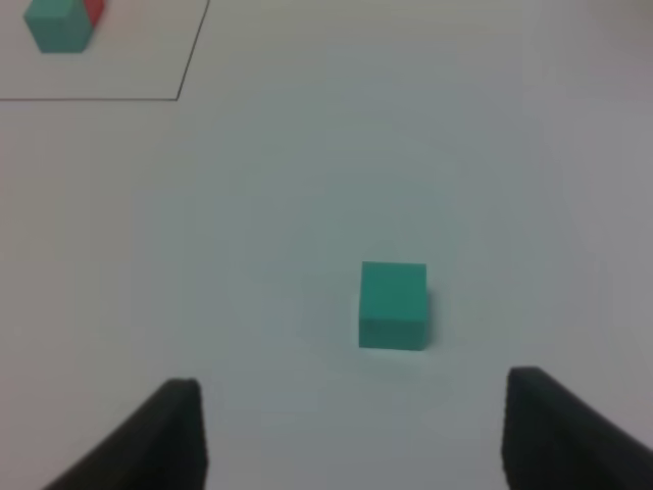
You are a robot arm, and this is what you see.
depth of pixel x=491, y=408 (inches)	14.4
est. distance pixel x=483, y=227 to pixel x=474, y=50 (inches)	8.1
farther item, pixel x=194, y=237 vs pixel x=474, y=50	pixel x=474, y=50
camera range to pixel x=483, y=227 (inches)	17.6
line length pixel x=229, y=93 to pixel x=491, y=408 (inches)	13.4
pixel x=177, y=443 depth from viewpoint (inches)	4.0
